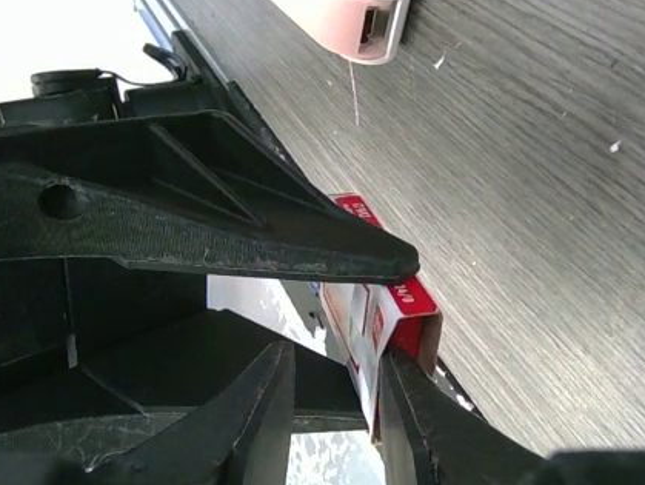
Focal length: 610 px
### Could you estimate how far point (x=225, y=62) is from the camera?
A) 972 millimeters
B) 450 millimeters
B)

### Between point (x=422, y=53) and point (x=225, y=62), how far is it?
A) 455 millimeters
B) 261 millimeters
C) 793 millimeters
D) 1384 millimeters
B)

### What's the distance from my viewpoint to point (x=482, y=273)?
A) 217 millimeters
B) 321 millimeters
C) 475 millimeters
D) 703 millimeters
A)

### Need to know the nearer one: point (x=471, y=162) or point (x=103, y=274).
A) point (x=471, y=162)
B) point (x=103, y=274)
B)

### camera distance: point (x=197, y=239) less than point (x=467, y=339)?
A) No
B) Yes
B)

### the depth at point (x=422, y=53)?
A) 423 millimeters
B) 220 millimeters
B)

